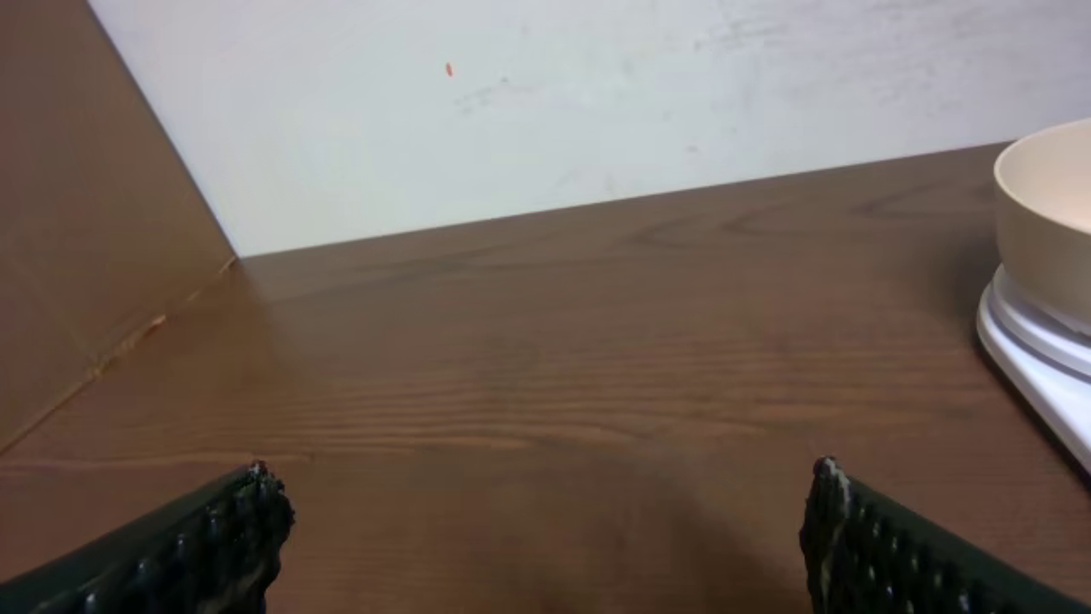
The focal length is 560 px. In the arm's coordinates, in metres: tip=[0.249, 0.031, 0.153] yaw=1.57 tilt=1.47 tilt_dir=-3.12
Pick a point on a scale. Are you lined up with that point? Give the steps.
Scale: at (1040, 350)
Spot straight below the gripper: below the picture
Offset right in the picture ~ 0.218 m
Offset up in the picture ~ 0.154 m
Picture right, in the arm's axes = (cos(yaw), sin(yaw)) = (cos(1.57), sin(1.57)) = (0.001, 1.000)
Picture up, in the arm's axes = (-sin(yaw), cos(yaw)) = (-1.000, 0.001)
Move = offset right * picture right + offset up * picture up = 0.218 * (0.001, 1.000) + 0.154 * (-1.000, 0.001) = (-0.154, 0.218) m
Target = tip + move = (0.249, 0.031) + (-0.154, 0.218) = (0.095, 0.249) m
Length of the move = sqrt((-0.154)**2 + 0.218**2) = 0.267 m
Lined up (within 0.02 m)? 0.267 >= 0.02, so no
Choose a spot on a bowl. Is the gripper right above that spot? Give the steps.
Bowl: at (1044, 164)
Spot straight below the gripper: below the picture
Offset right in the picture ~ 0.266 m
Offset up in the picture ~ 0.240 m
Picture right, in the arm's axes = (cos(yaw), sin(yaw)) = (cos(1.57), sin(1.57)) = (0.001, 1.000)
Picture up, in the arm's axes = (-sin(yaw), cos(yaw)) = (-1.000, 0.001)
Move = offset right * picture right + offset up * picture up = 0.266 * (0.001, 1.000) + 0.240 * (-1.000, 0.001) = (-0.240, 0.266) m
Target = tip + move = (0.249, 0.031) + (-0.240, 0.266) = (0.009, 0.297) m
Length of the move = sqrt((-0.240)**2 + 0.266**2) = 0.358 m
Lined up (within 0.02 m)? 0.358 >= 0.02, so no
